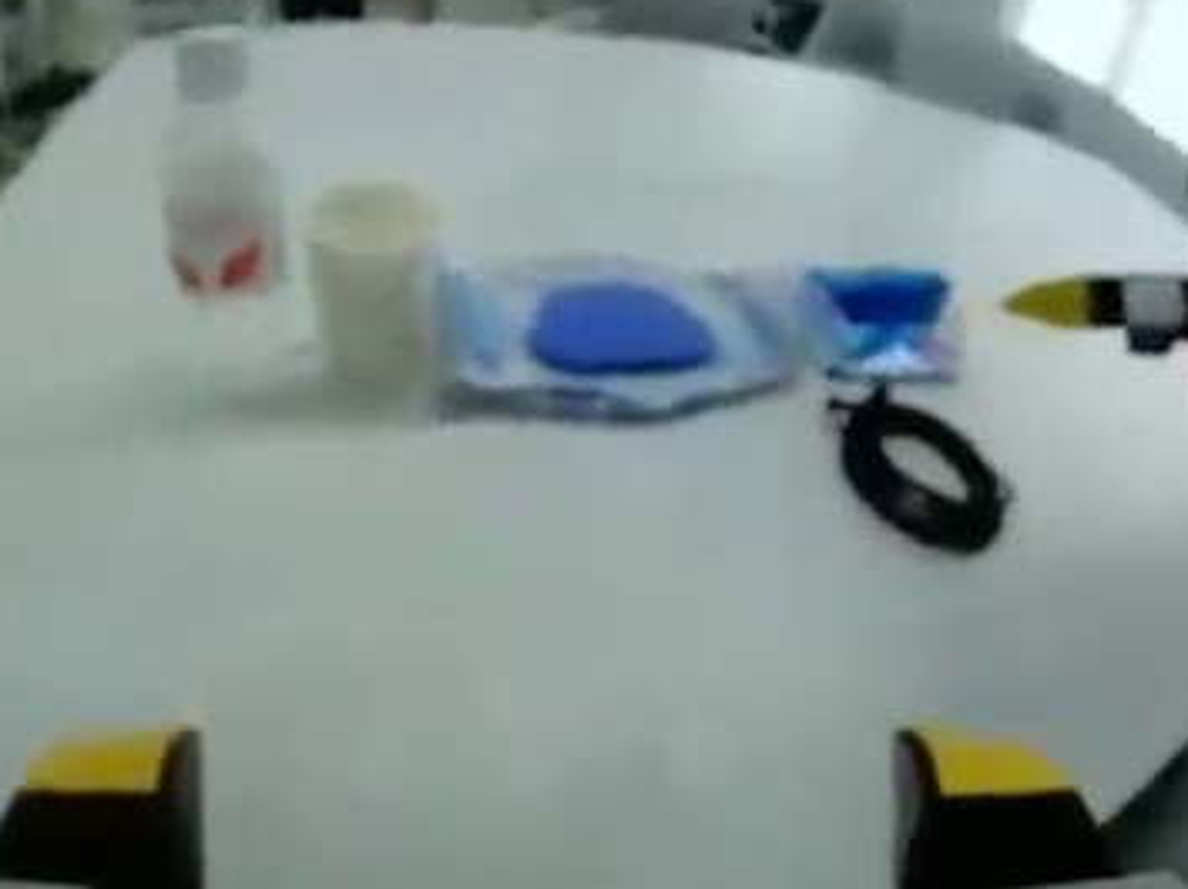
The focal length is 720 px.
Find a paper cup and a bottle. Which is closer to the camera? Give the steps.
Paper cup: pixel (370, 229), depth ≈ 31.9 cm
Bottle: pixel (223, 213), depth ≈ 26.8 cm
Compare the depths: 26.8 < 31.9
Closer to the camera: bottle
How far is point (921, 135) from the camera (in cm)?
97.4
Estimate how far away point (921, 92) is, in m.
1.296
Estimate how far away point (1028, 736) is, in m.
0.253
